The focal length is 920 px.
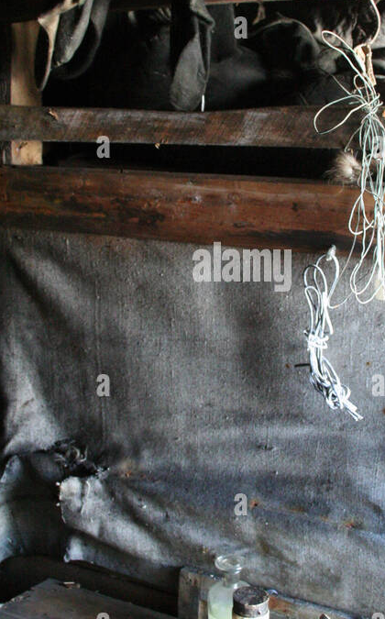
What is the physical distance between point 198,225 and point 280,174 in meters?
0.29

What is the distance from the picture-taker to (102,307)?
301cm

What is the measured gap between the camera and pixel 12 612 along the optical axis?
293 cm

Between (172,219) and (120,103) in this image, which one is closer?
(172,219)

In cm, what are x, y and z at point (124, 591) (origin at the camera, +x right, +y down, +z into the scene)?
(-22, 92, 304)

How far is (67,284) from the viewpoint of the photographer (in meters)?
3.08

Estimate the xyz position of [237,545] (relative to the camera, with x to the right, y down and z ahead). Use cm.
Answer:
(14, 71, 277)

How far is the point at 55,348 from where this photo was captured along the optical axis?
10.4ft

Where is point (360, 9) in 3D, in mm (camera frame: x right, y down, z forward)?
(423, -754, 2305)

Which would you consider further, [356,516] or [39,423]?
[39,423]

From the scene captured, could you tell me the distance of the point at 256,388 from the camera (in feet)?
8.86

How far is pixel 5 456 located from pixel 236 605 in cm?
117

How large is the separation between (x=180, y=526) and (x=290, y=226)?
101 centimetres

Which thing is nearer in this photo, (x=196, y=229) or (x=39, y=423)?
(x=196, y=229)

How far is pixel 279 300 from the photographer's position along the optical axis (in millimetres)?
2617

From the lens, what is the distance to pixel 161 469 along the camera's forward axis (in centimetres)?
293

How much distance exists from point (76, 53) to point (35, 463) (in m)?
1.38

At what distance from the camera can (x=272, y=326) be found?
2.64 m

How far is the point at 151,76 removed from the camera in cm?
318

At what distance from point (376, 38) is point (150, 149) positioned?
966mm

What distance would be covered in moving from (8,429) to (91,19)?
1400 mm
